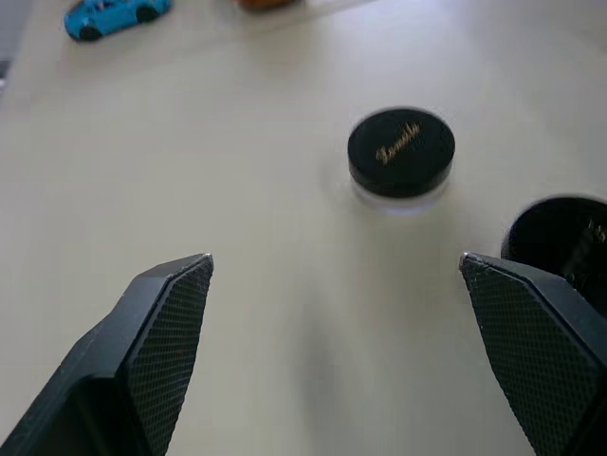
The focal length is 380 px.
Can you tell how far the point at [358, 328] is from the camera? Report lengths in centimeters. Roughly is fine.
around 16 cm
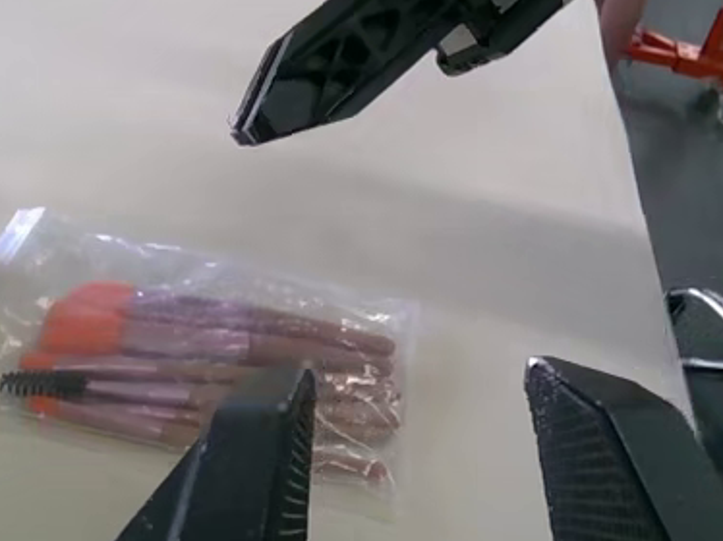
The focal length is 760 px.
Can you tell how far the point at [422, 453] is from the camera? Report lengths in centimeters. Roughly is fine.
around 22 cm
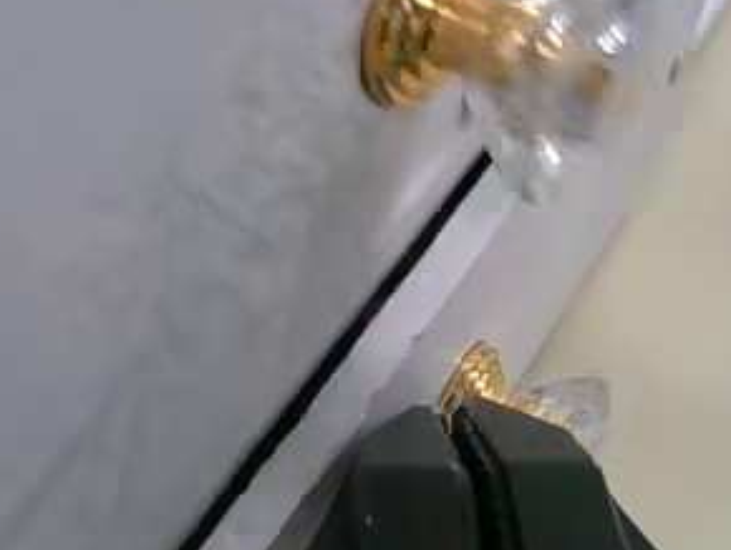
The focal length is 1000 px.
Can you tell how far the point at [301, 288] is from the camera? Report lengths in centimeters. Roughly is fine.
around 8 cm
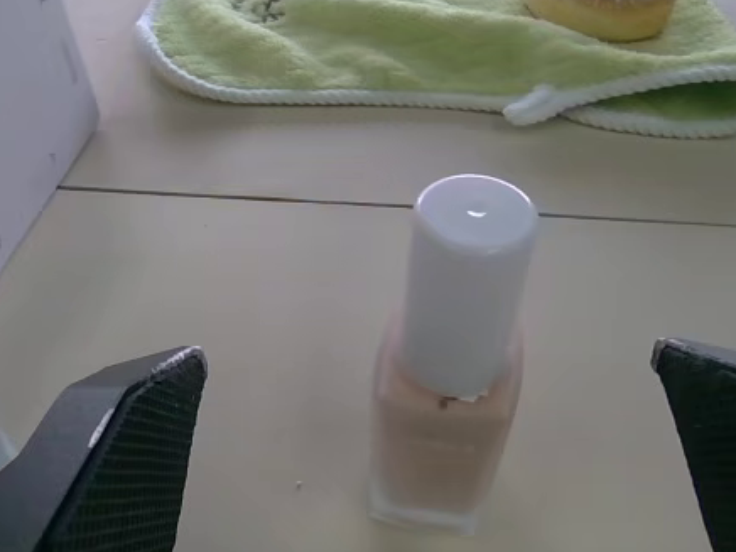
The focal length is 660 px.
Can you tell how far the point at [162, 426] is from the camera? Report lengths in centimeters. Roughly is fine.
around 8 cm
